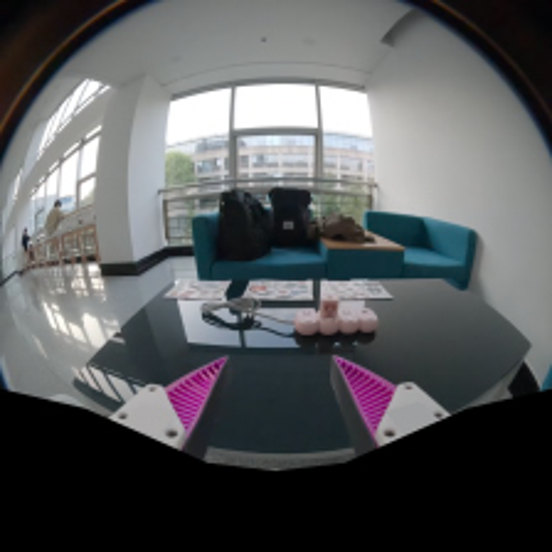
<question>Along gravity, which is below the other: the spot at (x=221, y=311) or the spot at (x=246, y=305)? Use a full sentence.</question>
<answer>The one that's lower is the spot at (x=221, y=311).</answer>
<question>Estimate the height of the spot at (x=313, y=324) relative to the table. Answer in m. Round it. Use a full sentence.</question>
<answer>The spot at (x=313, y=324) is 0.03 metres above the table.</answer>
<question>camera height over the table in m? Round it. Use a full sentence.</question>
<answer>The camera is 0.28 metres above the table.</answer>
